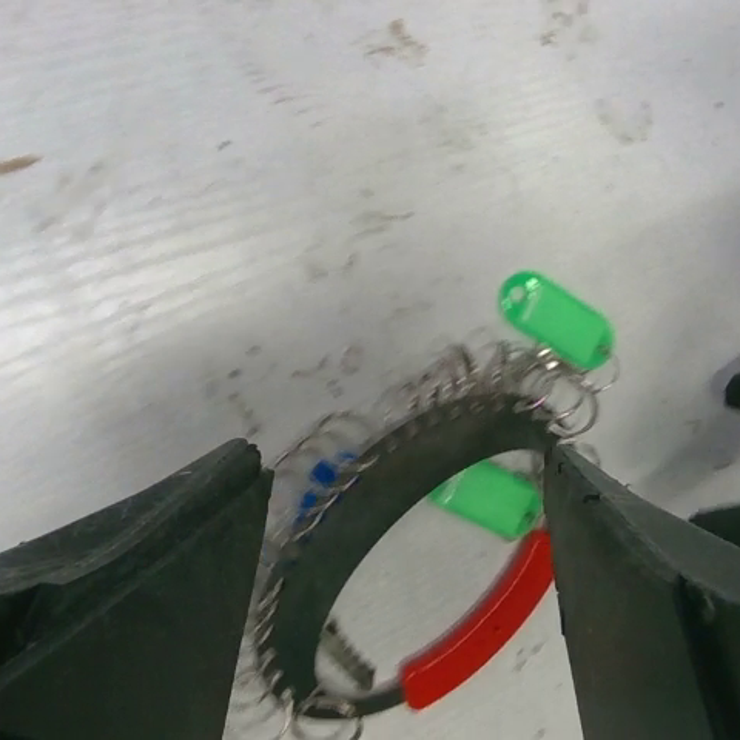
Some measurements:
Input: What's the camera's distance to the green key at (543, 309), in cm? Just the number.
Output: 24.5
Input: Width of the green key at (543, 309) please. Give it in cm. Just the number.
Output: 2.2
